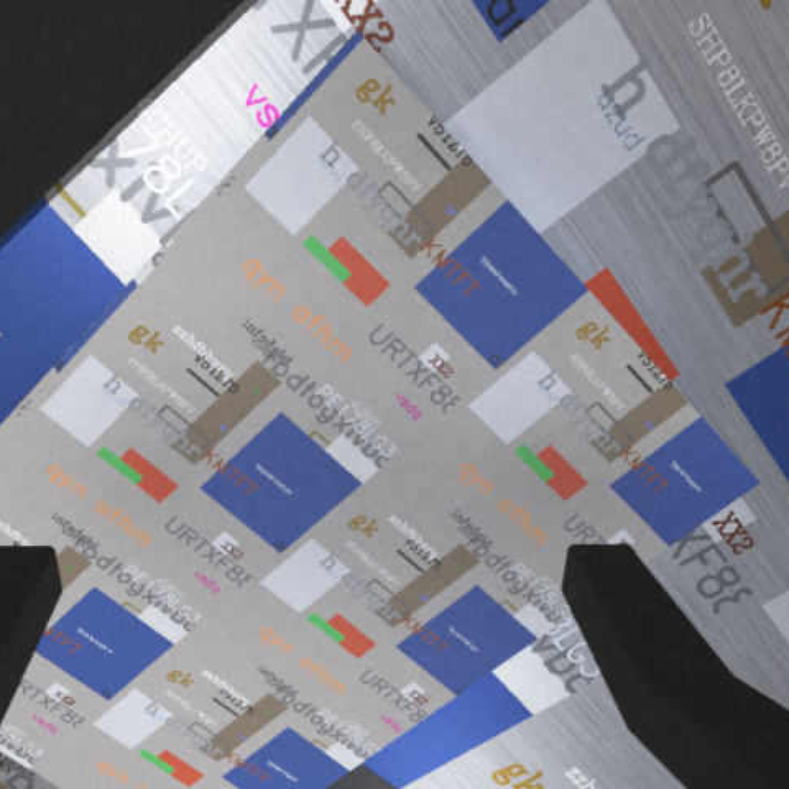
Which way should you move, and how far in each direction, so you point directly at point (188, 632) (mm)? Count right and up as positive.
-30, -59

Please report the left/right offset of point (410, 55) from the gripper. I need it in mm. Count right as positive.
19

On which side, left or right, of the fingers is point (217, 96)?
left

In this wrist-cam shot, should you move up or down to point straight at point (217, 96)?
up

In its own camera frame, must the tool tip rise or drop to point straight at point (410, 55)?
up

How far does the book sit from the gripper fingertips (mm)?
54

